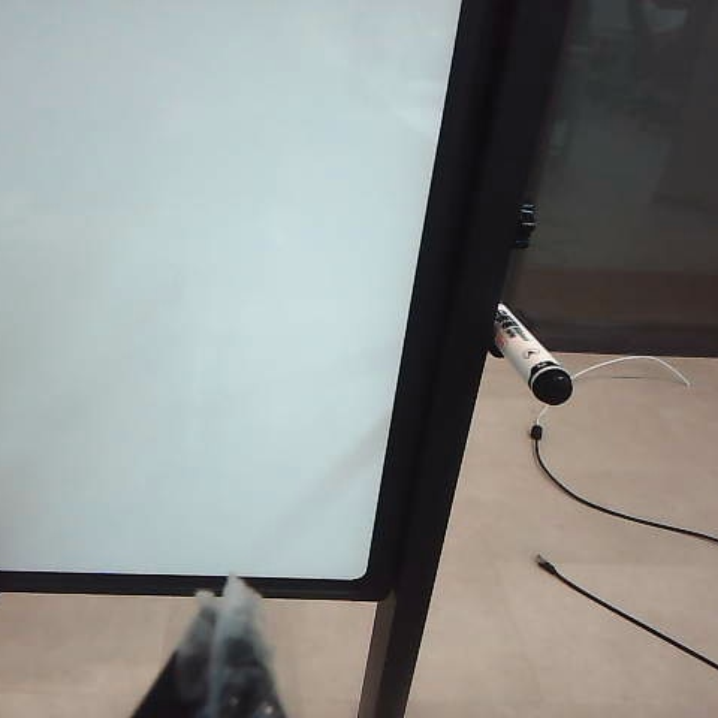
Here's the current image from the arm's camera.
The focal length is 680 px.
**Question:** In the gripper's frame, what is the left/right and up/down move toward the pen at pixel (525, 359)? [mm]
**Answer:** right by 103, down by 63

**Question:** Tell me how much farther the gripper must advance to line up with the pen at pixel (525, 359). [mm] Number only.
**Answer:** 174

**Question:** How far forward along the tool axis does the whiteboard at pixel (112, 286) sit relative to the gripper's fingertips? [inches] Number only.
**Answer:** 8.4

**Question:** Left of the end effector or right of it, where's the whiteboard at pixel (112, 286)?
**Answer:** left

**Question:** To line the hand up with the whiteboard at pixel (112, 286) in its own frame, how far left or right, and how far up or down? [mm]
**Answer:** left by 73, down by 51

